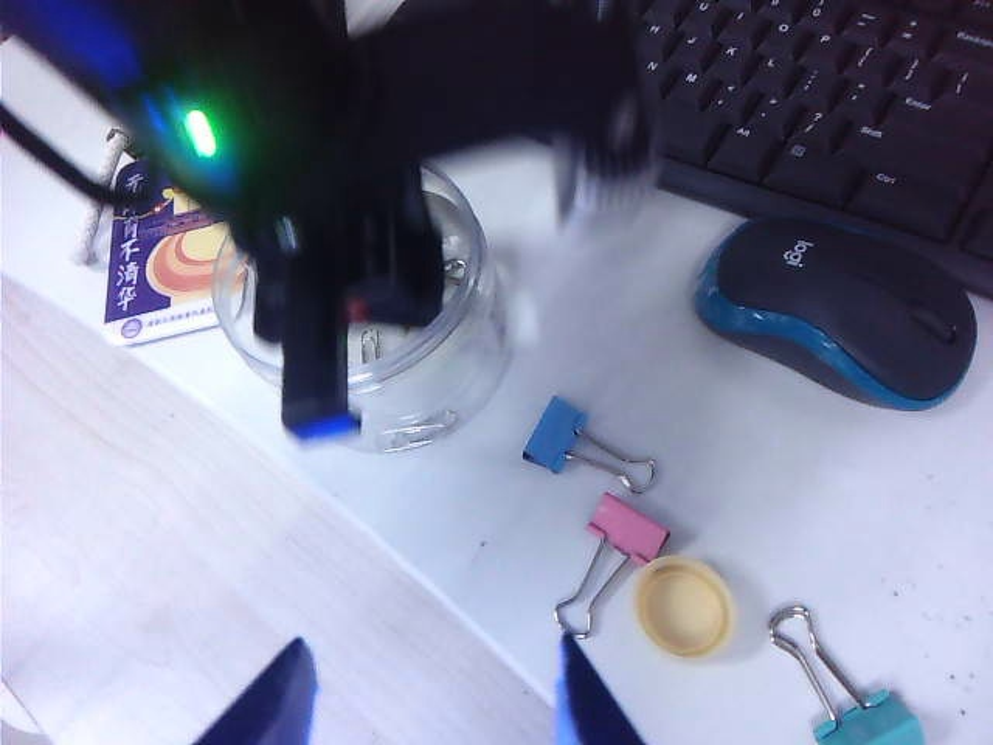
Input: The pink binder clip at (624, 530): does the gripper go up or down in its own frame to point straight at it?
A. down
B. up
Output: A. down
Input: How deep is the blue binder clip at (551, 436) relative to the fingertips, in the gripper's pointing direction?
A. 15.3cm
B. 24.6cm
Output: A. 15.3cm
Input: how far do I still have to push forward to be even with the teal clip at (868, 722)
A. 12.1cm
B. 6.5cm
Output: B. 6.5cm
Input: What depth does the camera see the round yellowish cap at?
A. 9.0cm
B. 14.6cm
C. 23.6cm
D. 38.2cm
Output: C. 23.6cm
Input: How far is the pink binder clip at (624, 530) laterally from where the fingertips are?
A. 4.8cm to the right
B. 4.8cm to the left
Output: A. 4.8cm to the right
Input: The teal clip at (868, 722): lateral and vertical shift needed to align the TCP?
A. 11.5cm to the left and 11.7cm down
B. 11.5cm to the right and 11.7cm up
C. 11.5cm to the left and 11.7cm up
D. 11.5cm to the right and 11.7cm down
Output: D. 11.5cm to the right and 11.7cm down
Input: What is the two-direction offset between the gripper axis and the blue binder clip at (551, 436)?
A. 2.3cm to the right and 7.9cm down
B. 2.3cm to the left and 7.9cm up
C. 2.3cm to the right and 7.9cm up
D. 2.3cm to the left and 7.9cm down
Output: A. 2.3cm to the right and 7.9cm down
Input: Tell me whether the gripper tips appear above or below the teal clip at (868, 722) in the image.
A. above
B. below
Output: A. above
